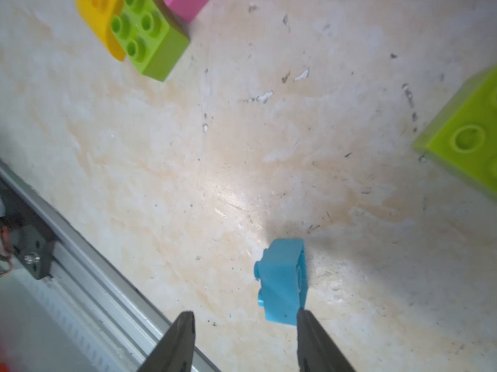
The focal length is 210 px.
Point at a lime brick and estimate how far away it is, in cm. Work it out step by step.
Position in the image: (151, 38)
Opposite edges: (125, 51), (174, 18)
Size in pixels = sqrt((174 - 125)**2 + (51 - 18)**2) = 59 px
True size ~ 3.4 cm
Distance = focal length * true size / size in pixels = 210 * 3.4 / 59 = 12.1 cm
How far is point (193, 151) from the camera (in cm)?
14.6
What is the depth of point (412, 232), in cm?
10.6
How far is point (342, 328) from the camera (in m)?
0.131
